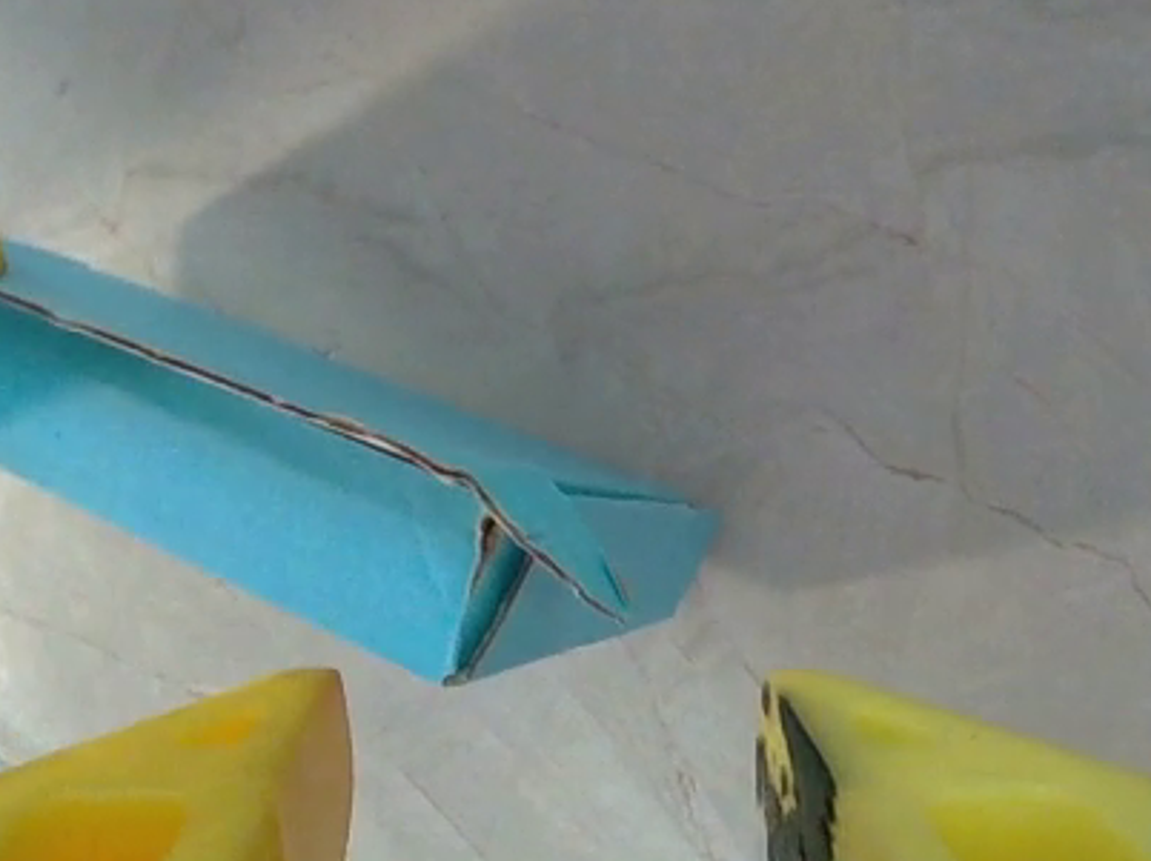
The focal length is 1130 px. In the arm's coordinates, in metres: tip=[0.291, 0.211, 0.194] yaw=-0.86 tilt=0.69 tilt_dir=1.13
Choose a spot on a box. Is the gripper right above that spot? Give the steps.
Box: at (204, 433)
Going straight down, the gripper lands at: (801, 576)
Offset right in the image ~ -0.068 m
Offset up in the image ~ 0.028 m
Image right, in the arm's axes = (cos(yaw), sin(yaw)) = (cos(-0.86), sin(-0.86)) = (0.652, -0.758)
Image up, in the arm's axes = (-sin(yaw), cos(yaw)) = (0.758, 0.652)
Move = offset right * image right + offset up * image up = -0.068 * (0.652, -0.758) + 0.028 * (0.758, 0.652) = (-0.023, 0.070) m
Goal = tip + move = (0.291, 0.211) + (-0.023, 0.070) = (0.268, 0.281) m
Distance to move = sqrt((-0.023)**2 + 0.070**2) = 0.074 m
Lined up (within 0.02 m)? 0.074 >= 0.02, so no
